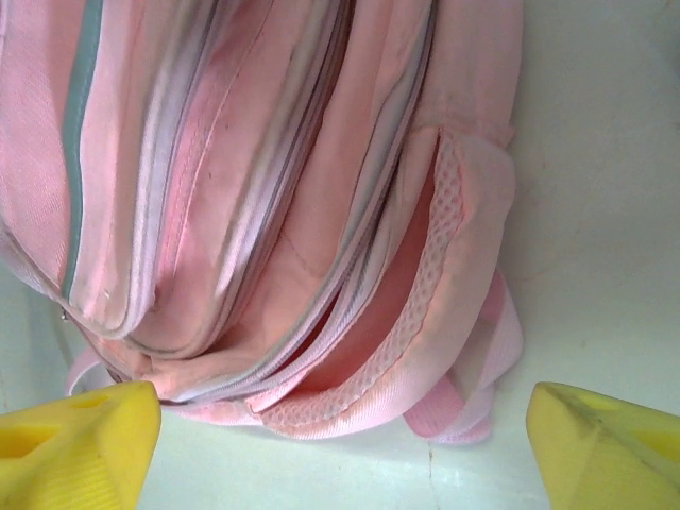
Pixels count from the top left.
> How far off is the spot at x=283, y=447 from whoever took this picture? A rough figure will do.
9 inches
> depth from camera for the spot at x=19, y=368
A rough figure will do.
16 inches
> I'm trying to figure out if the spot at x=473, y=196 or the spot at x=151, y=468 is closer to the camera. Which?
the spot at x=473, y=196
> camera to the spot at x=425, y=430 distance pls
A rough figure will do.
7 inches
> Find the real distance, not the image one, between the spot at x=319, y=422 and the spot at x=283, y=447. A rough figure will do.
4 inches
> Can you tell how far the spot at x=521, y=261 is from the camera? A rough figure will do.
6 inches
